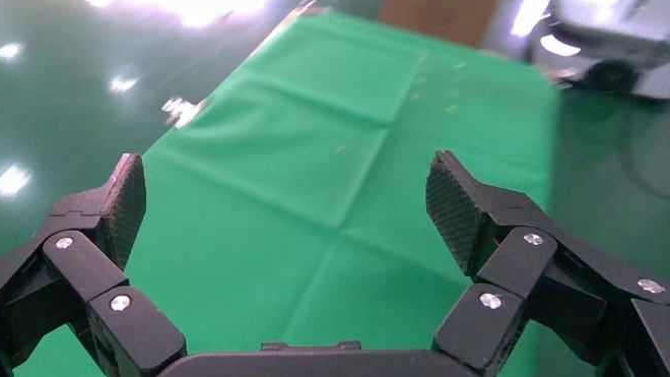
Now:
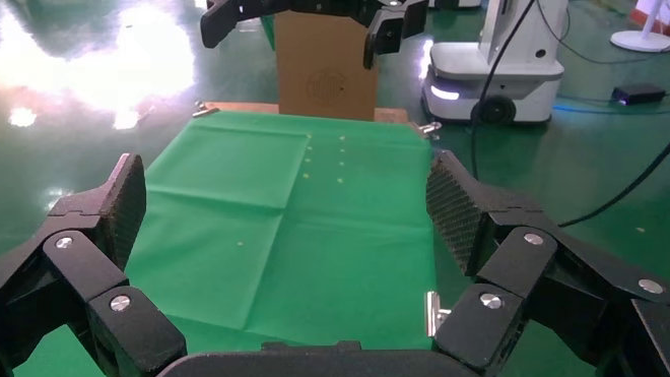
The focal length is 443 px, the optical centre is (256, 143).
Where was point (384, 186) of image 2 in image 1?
[500, 123]
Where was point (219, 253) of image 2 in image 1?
[320, 153]
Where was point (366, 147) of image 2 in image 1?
[485, 80]
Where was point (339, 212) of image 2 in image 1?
[449, 140]
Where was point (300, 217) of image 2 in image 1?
[407, 136]
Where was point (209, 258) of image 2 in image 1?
[309, 156]
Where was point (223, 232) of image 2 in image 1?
[325, 133]
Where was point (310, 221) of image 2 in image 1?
[416, 141]
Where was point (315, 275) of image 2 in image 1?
[417, 196]
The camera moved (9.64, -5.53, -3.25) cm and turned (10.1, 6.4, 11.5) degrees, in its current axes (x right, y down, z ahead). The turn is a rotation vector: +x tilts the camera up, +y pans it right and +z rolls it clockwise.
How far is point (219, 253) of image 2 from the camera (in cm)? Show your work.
In image 1: (320, 153)
Lens distortion: small
Without the rotation = (320, 153) rotated by (-10.1, -6.4, -11.5) degrees = (280, 223)
Disparity in x = 280 - 219 = 61 px
Pixels from centre = 280 - 256 = 24 px
Depth = (focal length * move right - pixels from centre * move ahead) / disparity = (443 * 9.64 - 24 * (-3.25)) / 61 = (4270.52 - (-78)) / 61 = 4348.52 / 61 = 71.3 cm
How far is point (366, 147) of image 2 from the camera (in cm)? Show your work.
In image 1: (485, 80)
Lens distortion: small
Without the rotation = (485, 80) rotated by (-10.1, -6.4, -11.5) degrees = (414, 122)
Disparity in x = 414 - 366 = 48 px
Pixels from centre = 414 - 256 = 158 px
Depth = (focal length * move right - pixels from centre * move ahead) / disparity = (443 * 9.64 - 158 * (-3.25)) / 48 = (4270.52 - (-513.5)) / 48 = 4784.02 / 48 = 99.7 cm
